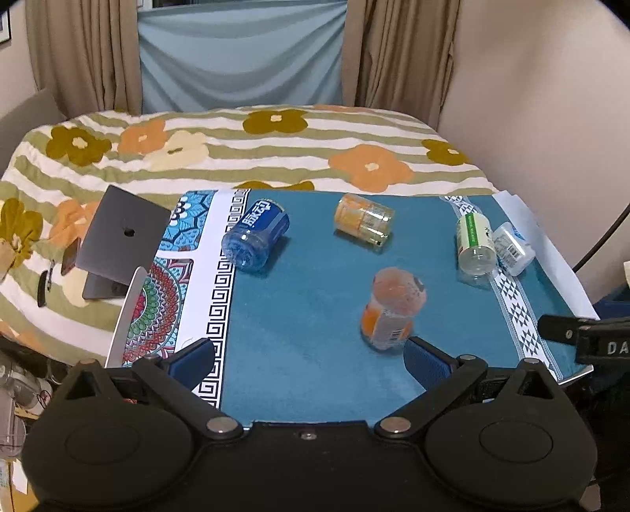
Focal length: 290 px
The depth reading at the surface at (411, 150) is 101 cm.
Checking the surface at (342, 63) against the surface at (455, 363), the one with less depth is the surface at (455, 363).
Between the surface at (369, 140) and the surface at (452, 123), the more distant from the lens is the surface at (452, 123).
